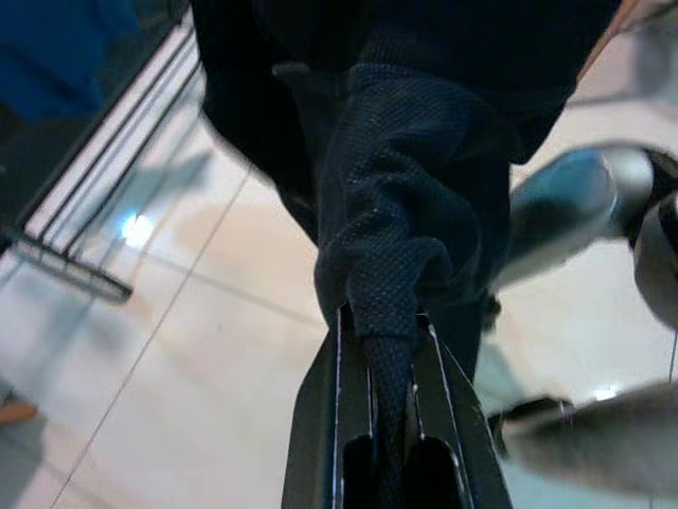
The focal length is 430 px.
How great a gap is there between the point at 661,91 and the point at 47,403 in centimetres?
162.0

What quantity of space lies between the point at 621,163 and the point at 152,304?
0.959 metres

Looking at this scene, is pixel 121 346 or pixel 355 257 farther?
pixel 121 346

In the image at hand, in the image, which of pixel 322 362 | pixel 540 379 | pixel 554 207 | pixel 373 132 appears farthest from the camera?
pixel 540 379

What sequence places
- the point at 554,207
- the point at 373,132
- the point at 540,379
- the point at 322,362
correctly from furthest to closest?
the point at 540,379
the point at 554,207
the point at 373,132
the point at 322,362

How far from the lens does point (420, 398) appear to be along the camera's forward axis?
7.0cm

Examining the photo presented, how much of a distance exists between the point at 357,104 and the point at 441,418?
92mm

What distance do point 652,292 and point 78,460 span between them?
1017 mm

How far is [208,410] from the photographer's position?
0.873m

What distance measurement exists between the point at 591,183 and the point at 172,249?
952mm

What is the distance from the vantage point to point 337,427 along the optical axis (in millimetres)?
66

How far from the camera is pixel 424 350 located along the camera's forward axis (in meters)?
0.081

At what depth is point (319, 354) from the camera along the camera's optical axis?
85mm

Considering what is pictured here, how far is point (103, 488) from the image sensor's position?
33.01 inches

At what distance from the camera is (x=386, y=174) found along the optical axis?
0.109 m

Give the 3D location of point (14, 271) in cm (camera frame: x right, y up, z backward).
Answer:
(-84.1, -5.3, -108.2)

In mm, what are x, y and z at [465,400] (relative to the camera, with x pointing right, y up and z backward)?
(21, -25, -73)

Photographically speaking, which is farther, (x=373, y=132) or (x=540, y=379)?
(x=540, y=379)

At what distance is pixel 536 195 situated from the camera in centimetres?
40.3

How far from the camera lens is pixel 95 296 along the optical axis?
102.2 centimetres

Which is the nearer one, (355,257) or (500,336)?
(355,257)

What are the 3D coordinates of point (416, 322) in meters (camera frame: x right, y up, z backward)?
(0.014, -0.014, -0.084)
